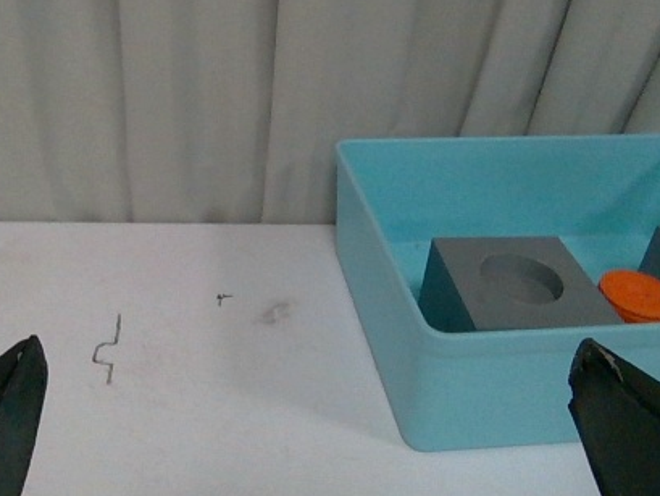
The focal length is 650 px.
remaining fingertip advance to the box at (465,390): 18 centimetres
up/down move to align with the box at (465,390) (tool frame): 20 centimetres down
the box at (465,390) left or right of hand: Right
